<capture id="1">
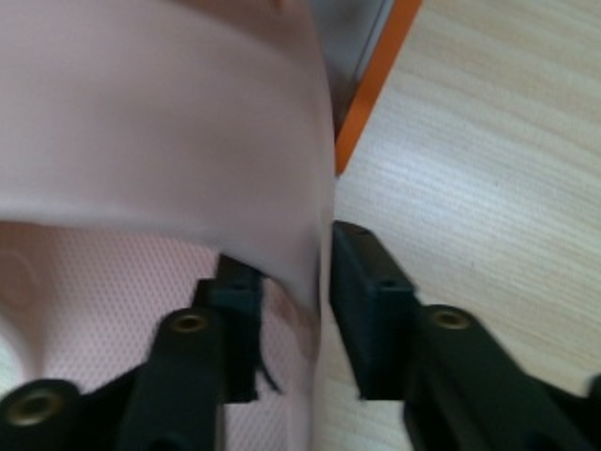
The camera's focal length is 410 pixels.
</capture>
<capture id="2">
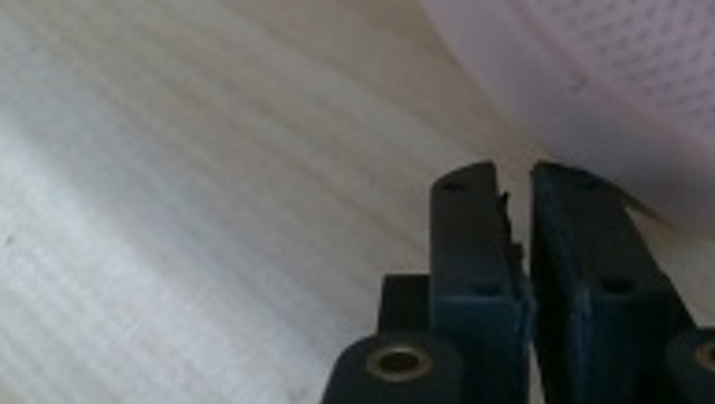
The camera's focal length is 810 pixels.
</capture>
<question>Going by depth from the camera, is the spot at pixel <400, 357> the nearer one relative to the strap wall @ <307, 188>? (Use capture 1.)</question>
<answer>Yes</answer>
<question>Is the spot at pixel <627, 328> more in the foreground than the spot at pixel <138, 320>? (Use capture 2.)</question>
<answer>Yes</answer>
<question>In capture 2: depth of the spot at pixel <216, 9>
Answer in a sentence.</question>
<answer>Judging by eye, the spot at pixel <216, 9> is 13.9 cm from the camera.</answer>
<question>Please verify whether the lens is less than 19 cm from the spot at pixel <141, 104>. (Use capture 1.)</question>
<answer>Yes</answer>
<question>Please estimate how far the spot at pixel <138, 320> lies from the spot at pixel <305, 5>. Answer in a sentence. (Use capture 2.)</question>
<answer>The real-world distance between the spot at pixel <138, 320> and the spot at pixel <305, 5> is approximately 5.9 cm.</answer>
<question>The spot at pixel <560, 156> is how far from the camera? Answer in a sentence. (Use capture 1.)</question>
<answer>The depth at the spot at pixel <560, 156> is 17.9 cm.</answer>
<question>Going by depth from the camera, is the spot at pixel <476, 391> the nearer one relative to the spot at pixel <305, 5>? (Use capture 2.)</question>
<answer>Yes</answer>
